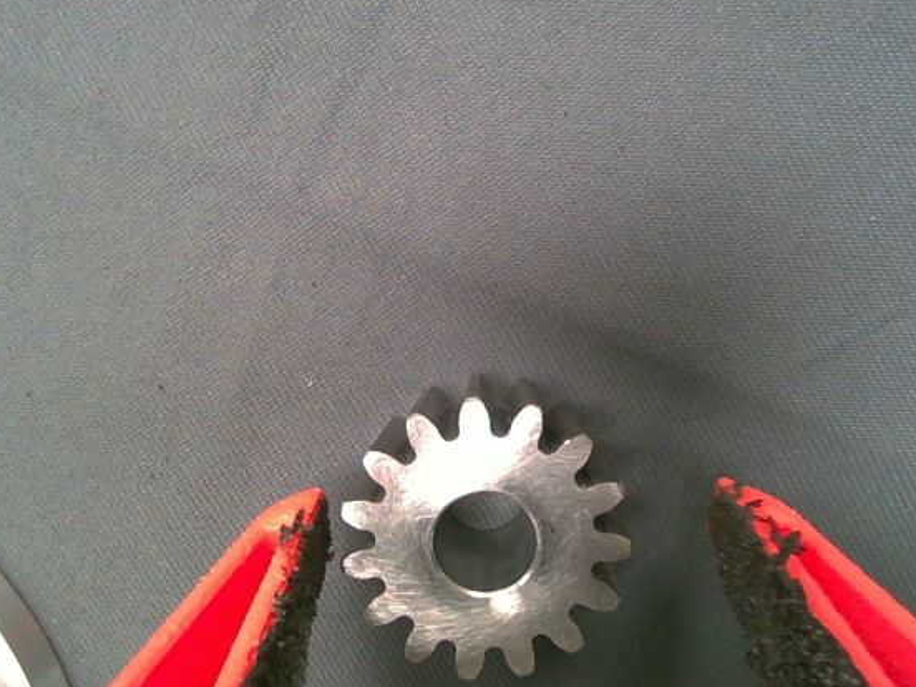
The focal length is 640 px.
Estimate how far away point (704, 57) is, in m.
0.108
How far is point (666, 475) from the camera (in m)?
0.112
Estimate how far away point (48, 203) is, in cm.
11.4
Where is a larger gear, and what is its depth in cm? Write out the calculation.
Pixel: (508, 463)
Edges: (473, 397), (494, 646)
Span in pixels = √((494 − 473)² + (646 − 397)²) = 250 px
Physical span ≈ 3.7 cm
Depth = focal length × physical span ÷ span in pixels = 640 × 3.7 ÷ 250 = 9.5 cm
